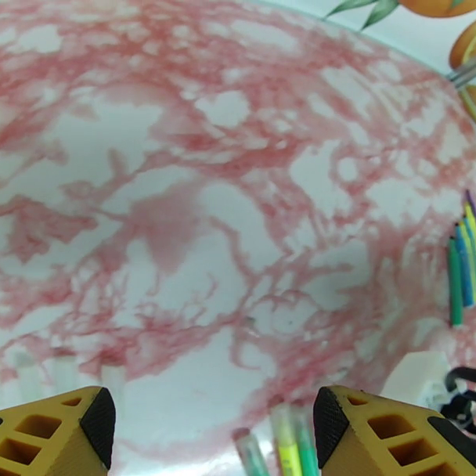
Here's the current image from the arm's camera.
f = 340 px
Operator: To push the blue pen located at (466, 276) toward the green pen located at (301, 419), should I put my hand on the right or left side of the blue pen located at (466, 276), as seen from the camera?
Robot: right
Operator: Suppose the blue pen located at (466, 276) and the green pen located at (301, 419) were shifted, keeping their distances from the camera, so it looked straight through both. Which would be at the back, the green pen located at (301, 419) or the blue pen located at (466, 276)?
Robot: the blue pen
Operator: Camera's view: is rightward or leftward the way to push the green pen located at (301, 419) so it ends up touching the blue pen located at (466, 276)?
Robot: rightward
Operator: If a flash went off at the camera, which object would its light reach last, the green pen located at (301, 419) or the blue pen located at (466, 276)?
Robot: the blue pen
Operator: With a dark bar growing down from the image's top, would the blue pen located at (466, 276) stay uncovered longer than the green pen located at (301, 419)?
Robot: no
